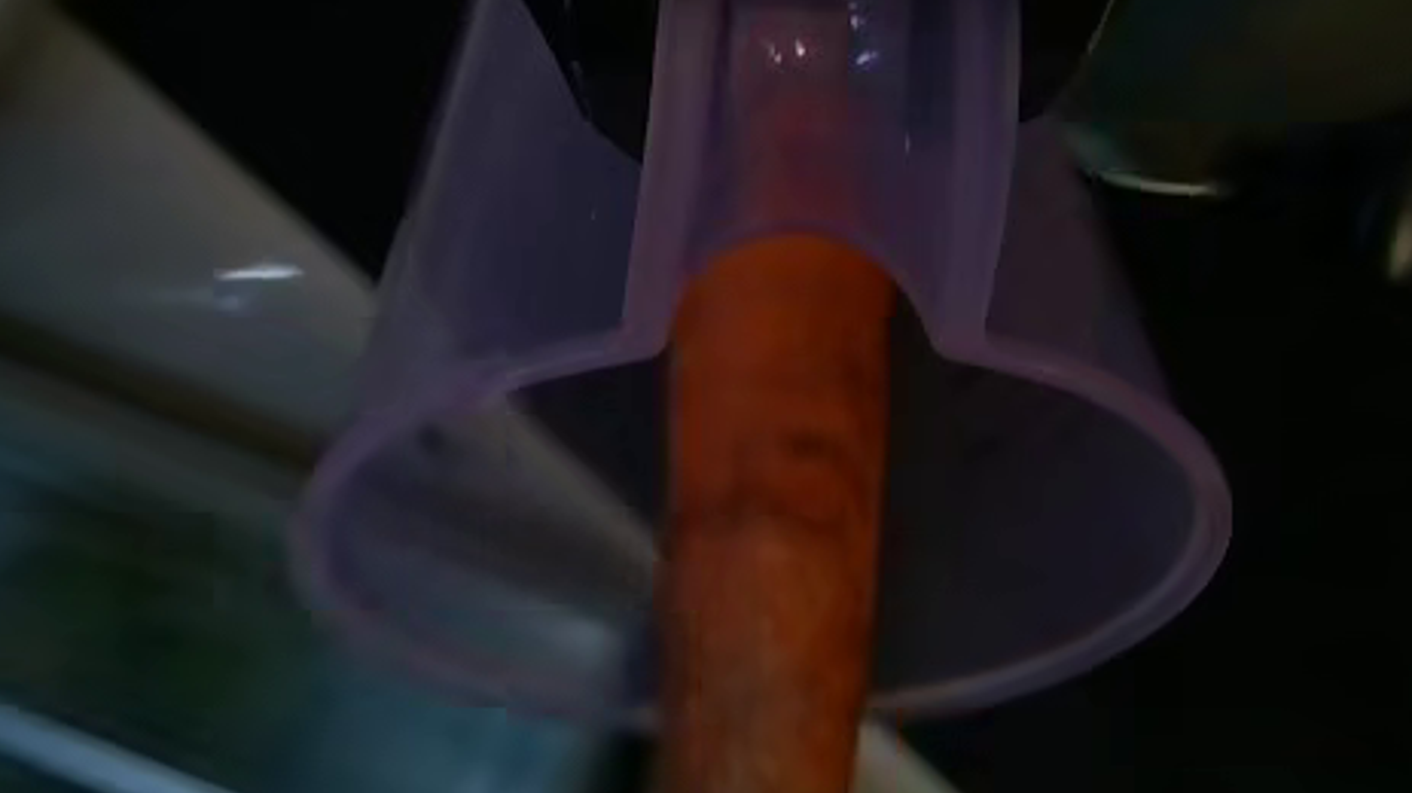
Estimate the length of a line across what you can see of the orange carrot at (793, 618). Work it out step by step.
Real size ≈ 1.7 cm
Edges: (660, 612), (873, 623)
Size in pixels = √((873 - 660)² + (623 - 612)²) = 213 px
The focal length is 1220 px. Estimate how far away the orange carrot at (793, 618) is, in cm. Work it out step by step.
Distance = focal length × real size / size in pixels = 1220 × 1.7 / 213 = 9.7 cm
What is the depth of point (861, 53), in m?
0.084
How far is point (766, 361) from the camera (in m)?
0.089
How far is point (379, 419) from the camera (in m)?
0.097
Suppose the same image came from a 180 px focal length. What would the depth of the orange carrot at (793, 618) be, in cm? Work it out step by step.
Distance = focal length × real size / size in pixels = 180 × 1.7 / 213 = 1.4 cm
